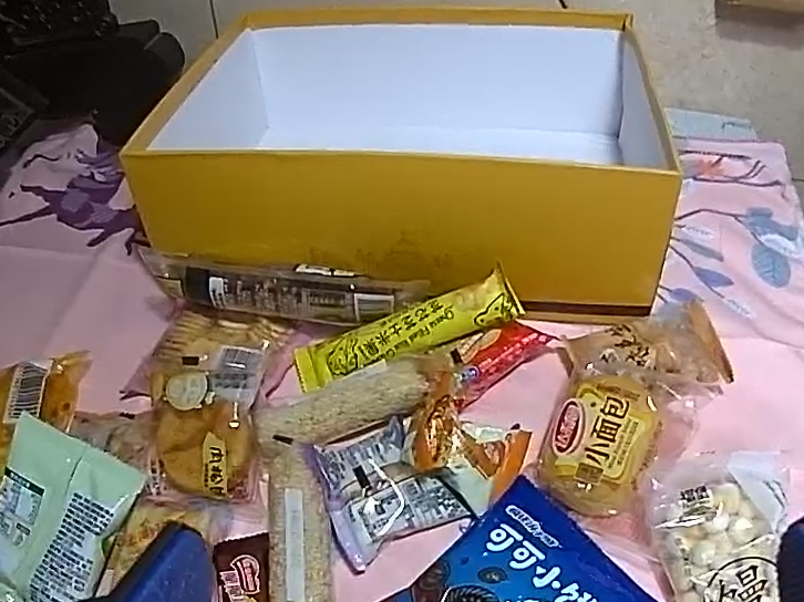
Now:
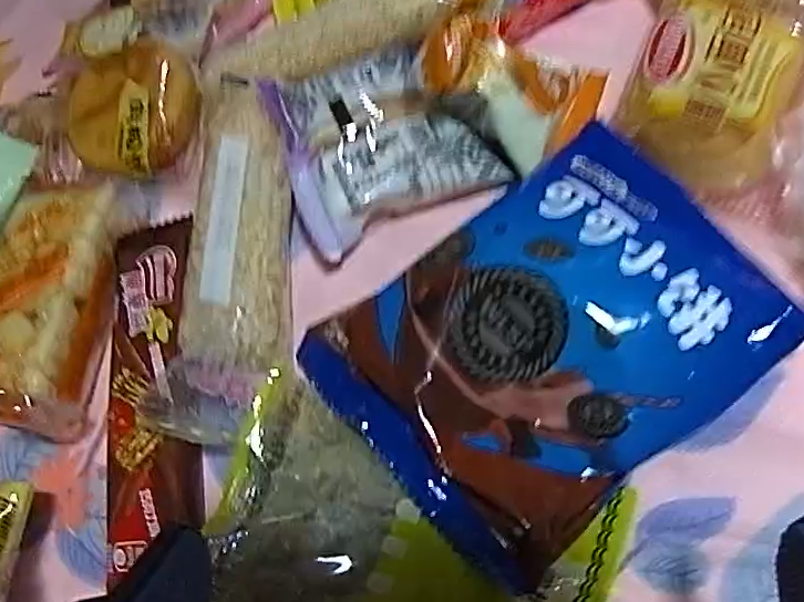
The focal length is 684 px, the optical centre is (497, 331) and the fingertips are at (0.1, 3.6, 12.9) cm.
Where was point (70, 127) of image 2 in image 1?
[162, 455]
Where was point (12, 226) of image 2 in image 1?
[134, 530]
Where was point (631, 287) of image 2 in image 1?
[540, 594]
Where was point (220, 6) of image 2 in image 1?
[263, 370]
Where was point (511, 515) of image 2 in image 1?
out of view
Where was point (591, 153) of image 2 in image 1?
[518, 502]
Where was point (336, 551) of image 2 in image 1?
out of view
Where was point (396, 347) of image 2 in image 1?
out of view
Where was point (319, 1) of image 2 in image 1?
[333, 372]
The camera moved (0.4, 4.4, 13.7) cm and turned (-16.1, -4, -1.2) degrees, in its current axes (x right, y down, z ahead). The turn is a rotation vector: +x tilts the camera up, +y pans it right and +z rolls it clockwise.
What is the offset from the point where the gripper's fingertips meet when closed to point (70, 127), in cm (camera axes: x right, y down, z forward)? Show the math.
Match in image 1: (162, 455)
Lens distortion: too large to triangulate
Depth by eye ~ 21.5 cm
Right of the camera ~ -16.3 cm
Down from the camera ~ -7.8 cm
From the fingertips = (right, down, depth) - fingertips = (-16.3, -7.8, 21.5) - (0.1, 3.6, 12.9) = (-16.4, -11.4, 8.6) cm
Between the fingers? no
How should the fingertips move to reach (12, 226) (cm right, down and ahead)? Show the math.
Match in image 1: (134, 530)
Lens distortion: too large to triangulate
Depth by eye ~ 19.0 cm
Right of the camera ~ -16.7 cm
Down from the camera ~ -3.6 cm
From the fingertips = (right, down, depth) - fingertips = (-16.7, -3.6, 19.0) - (0.1, 3.6, 12.9) = (-16.8, -7.2, 6.1) cm
Between the fingers? no
